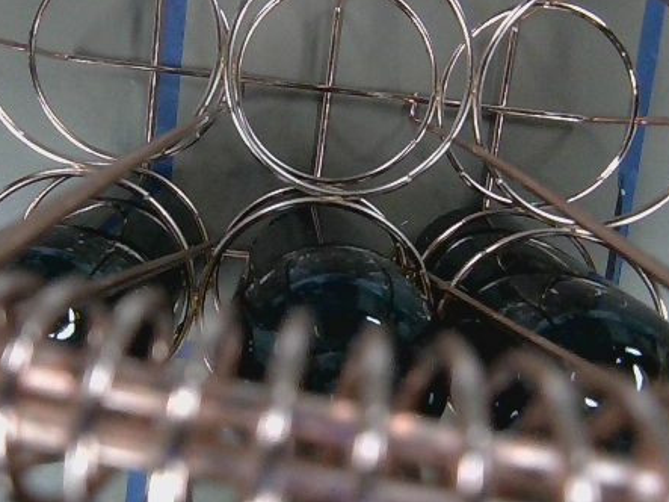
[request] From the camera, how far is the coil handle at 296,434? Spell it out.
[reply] Five inches
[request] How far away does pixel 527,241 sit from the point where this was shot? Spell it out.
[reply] Eleven inches
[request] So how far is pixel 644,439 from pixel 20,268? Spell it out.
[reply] Six inches
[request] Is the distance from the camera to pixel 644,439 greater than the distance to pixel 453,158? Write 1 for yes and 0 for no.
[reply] 0
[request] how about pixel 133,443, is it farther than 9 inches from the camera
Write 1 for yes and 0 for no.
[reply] 0
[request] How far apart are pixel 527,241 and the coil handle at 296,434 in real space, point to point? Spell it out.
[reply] Seven inches
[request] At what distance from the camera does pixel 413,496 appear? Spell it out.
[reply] Five inches
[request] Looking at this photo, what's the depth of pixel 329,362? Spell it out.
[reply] Seven inches
